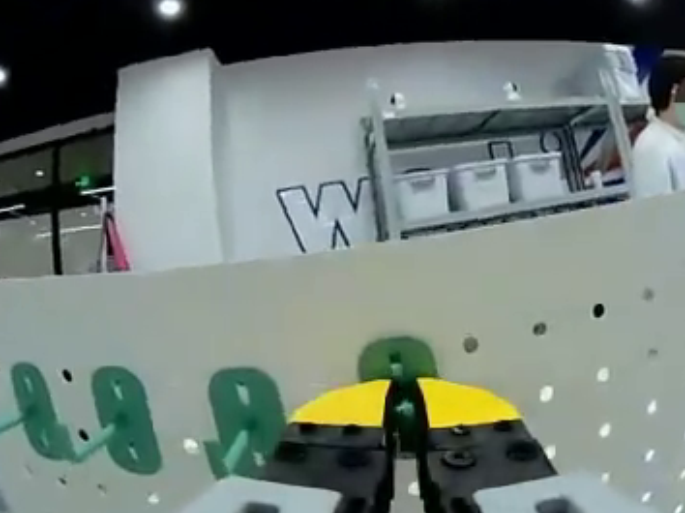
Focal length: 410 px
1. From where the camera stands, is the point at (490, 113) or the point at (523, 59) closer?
The point at (490, 113).
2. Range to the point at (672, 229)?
About 0.13 m.
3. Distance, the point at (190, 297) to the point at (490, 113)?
About 2.28 m.
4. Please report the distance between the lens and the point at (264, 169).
About 2.59 m.
